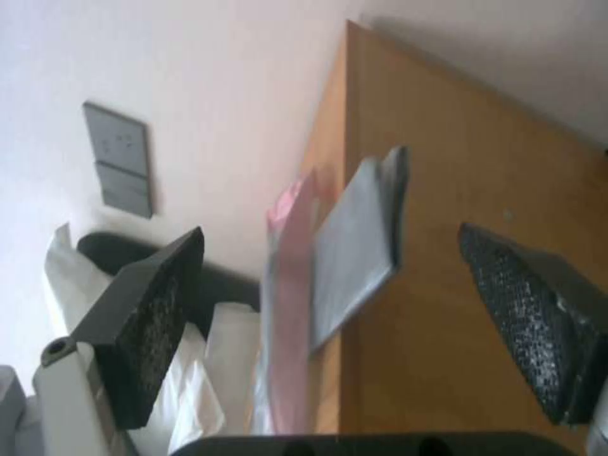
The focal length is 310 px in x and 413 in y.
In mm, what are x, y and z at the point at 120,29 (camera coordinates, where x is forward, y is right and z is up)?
(381, -229, 185)

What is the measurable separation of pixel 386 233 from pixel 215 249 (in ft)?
1.772

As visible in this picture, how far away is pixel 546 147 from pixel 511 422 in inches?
11.44

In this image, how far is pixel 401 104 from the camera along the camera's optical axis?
296mm

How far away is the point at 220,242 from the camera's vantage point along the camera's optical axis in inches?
23.91

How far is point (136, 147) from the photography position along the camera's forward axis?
0.485 meters

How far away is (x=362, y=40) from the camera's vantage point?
330 millimetres

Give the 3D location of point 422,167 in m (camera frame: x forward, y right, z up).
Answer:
(0.260, 0.101, 0.038)

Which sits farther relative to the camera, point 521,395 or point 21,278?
point 21,278

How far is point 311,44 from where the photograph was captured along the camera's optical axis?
368mm

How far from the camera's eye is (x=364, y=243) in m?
0.146

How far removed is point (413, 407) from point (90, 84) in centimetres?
50.3

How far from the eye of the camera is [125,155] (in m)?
0.498

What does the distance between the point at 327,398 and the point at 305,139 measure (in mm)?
332

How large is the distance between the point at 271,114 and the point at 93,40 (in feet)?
0.779

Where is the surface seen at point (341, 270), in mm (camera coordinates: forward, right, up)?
(164, 20, -18)

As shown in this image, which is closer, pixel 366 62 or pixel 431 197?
pixel 431 197

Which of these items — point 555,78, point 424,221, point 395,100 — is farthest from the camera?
point 555,78

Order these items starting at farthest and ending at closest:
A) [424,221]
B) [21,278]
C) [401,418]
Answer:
[21,278] → [424,221] → [401,418]

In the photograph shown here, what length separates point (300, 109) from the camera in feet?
1.383

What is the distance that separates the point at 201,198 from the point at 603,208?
552mm

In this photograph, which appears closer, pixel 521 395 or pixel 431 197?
pixel 521 395

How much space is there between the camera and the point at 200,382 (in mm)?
552
